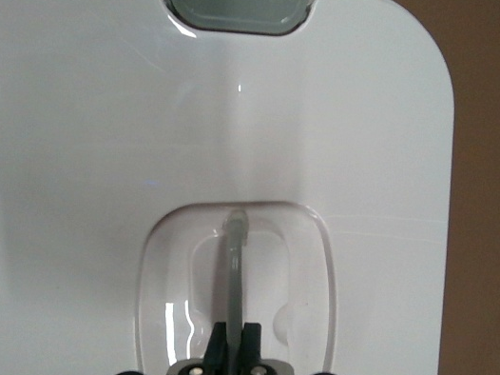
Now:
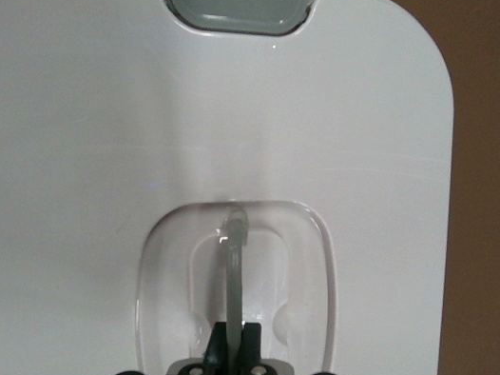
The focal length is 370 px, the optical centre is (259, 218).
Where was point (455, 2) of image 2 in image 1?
[456, 45]
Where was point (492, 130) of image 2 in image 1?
[480, 168]
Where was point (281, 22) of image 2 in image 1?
moved
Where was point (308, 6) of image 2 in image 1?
moved
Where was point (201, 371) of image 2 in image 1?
on the gripper
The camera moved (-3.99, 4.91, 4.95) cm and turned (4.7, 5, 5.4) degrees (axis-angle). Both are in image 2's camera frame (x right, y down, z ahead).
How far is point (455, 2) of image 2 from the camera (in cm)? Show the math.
Same point in image 1: (456, 45)
Lens distortion: small
With the camera's turn undone = (456, 45) rotated by (-4.7, -5, -5.4) degrees = (396, 72)
Disparity in y = 72 - 2 = 70 px
Pixels from centre = 72 - 218 = -146 px
Depth = (focal length * move down - pixels from centre * move ahead) / disparity = (370 * 4.91 - (-146) * 4.95) / 70 = (1816.7 - (-722.7)) / 70 = 2539.4 / 70 = 36.3 cm
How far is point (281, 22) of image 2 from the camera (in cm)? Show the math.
Same point in image 1: it moved, so can't triangulate
Estimated depth ≈ 17.3 cm
